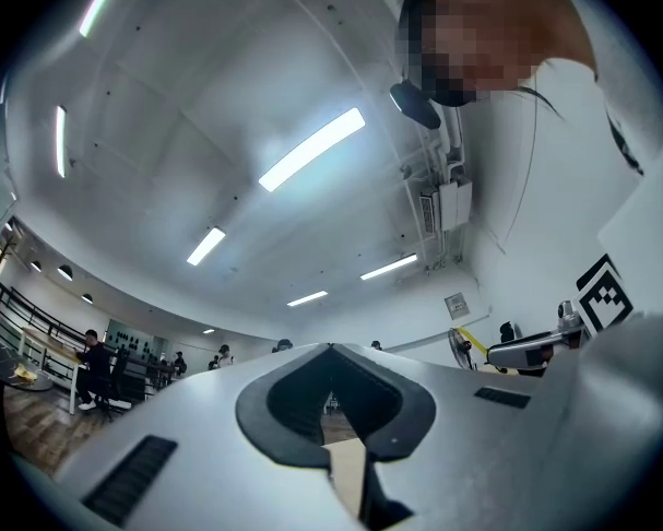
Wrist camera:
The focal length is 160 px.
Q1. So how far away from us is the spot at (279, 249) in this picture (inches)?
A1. The spot at (279, 249) sits about 138.4in away.

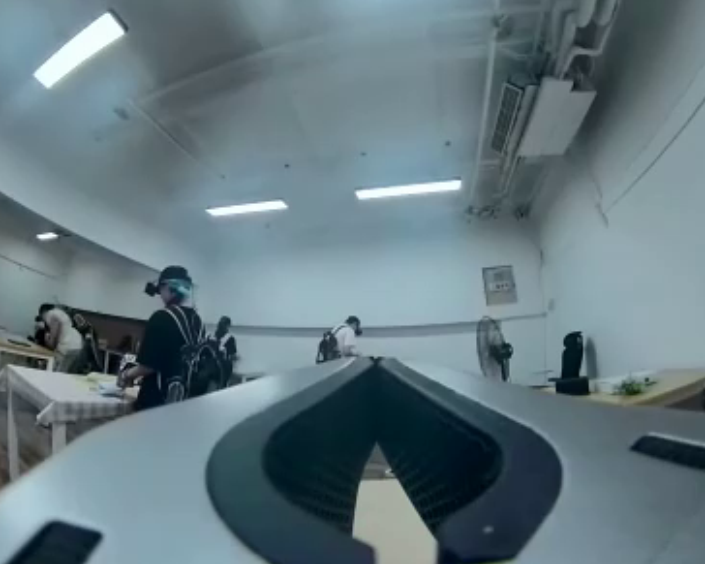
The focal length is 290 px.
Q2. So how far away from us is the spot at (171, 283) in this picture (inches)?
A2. The spot at (171, 283) sits about 64.2in away.

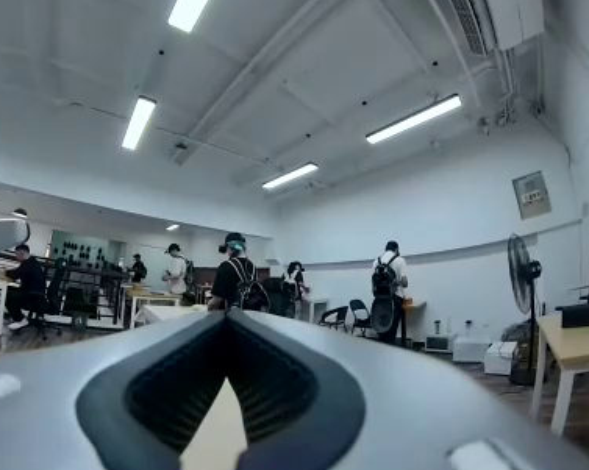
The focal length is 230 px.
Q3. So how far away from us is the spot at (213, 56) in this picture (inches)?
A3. The spot at (213, 56) sits about 86.4in away.

